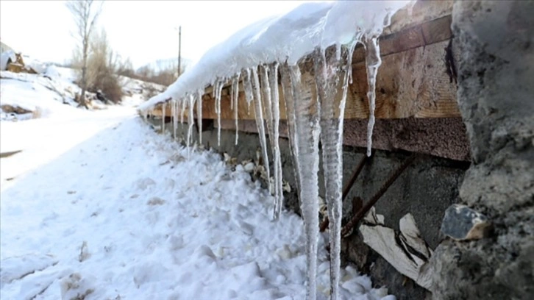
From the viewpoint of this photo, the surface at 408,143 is 46.9 inches away.
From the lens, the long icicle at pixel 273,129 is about 55.4 inches away.
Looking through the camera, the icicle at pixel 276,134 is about 55.3 inches away.
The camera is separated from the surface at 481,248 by 27.5 inches.
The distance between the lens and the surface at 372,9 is 34.3 inches.
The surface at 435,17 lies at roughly 34.3 inches from the camera.
